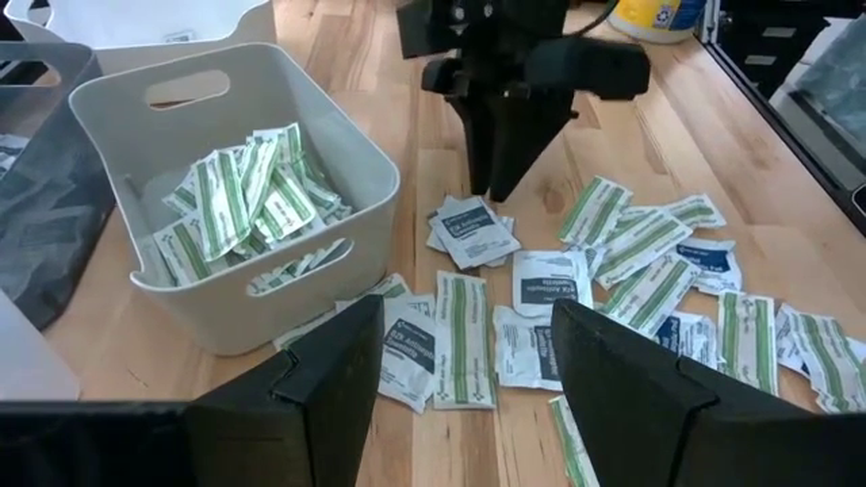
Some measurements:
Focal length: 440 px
From the gripper's fingertips, is the white bin near (152,141) at most 0.21 m away in a straight line? (yes/no)
no

Versus the green-and-white strip packet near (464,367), is the white bin near (152,141) further right or further left in the image?
left

Which way does the white bin near (152,141) have to go in the picture to reach the green-and-white strip packet? Up or down?
down

